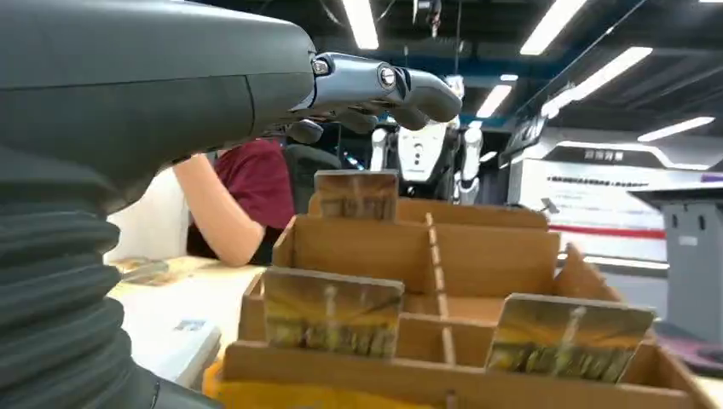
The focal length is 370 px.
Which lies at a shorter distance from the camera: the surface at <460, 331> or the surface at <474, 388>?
the surface at <474, 388>
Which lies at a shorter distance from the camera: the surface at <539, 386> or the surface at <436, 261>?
the surface at <539, 386>
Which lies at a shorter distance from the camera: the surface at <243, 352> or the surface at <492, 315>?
the surface at <243, 352>
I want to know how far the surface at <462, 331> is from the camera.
6.7 inches
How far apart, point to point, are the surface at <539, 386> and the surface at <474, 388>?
1.0 inches
